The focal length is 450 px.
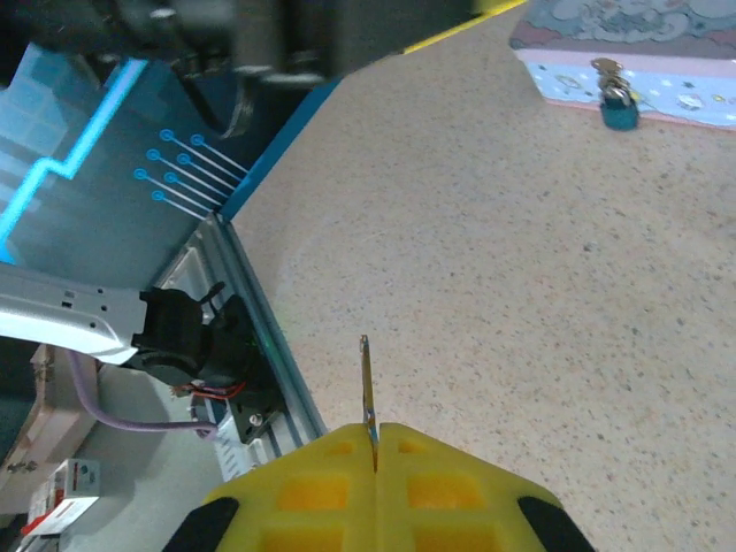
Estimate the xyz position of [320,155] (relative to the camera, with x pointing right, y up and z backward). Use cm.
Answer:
(-6.7, 17.0, -61.3)

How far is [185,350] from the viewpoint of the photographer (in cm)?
44.8

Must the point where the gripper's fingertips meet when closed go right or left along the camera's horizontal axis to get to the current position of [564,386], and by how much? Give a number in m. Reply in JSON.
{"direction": "right", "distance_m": 0.136}

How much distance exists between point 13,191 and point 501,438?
2.250ft

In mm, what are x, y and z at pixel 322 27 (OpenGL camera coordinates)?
(-12, 64, -113)

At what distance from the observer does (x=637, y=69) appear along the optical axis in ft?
0.983

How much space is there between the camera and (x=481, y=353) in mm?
366

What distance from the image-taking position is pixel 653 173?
1.083 ft

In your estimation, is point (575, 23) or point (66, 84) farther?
point (66, 84)

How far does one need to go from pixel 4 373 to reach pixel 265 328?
48.7 centimetres

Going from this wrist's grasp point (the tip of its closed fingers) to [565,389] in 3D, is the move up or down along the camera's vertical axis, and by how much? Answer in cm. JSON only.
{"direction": "down", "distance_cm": 4.2}

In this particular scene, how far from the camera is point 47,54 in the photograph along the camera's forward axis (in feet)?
1.773

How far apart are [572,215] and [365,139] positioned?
292 mm

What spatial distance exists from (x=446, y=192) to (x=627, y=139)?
0.161 metres

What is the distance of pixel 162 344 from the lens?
43.2cm

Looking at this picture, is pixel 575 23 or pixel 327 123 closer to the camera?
pixel 575 23

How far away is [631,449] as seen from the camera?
280mm

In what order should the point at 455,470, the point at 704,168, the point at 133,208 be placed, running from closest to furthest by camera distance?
the point at 455,470 < the point at 704,168 < the point at 133,208

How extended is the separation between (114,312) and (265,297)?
0.197 metres

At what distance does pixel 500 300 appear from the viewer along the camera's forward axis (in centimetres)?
37.1

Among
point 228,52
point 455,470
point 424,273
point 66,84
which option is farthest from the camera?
point 66,84

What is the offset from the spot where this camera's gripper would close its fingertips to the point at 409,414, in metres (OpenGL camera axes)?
(0.033, -0.081, -0.294)

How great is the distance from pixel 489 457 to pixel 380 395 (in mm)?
117

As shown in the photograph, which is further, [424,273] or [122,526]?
[122,526]

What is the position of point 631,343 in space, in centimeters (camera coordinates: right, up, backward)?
(17.6, -4.2, -30.0)

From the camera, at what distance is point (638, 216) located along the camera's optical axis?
32.6 cm

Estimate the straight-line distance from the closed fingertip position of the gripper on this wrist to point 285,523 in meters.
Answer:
0.036
